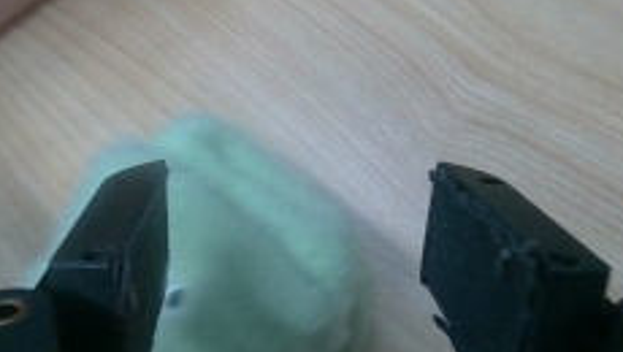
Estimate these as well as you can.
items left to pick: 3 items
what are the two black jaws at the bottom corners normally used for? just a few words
gripping and picking things up

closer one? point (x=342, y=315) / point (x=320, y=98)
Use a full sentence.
Weighing point (x=342, y=315) against point (x=320, y=98) for camera distance, the nearer is point (x=342, y=315).

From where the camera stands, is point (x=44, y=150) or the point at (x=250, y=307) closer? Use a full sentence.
Of point (x=44, y=150) and the point at (x=250, y=307), the one in front from the camera's view is the point at (x=250, y=307).

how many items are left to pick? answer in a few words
3 items

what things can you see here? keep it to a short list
soft green item, wood-grain surface, two black gripper jaws

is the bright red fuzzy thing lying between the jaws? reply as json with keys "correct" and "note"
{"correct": false, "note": "the fuzzy thing is pale green, not red"}

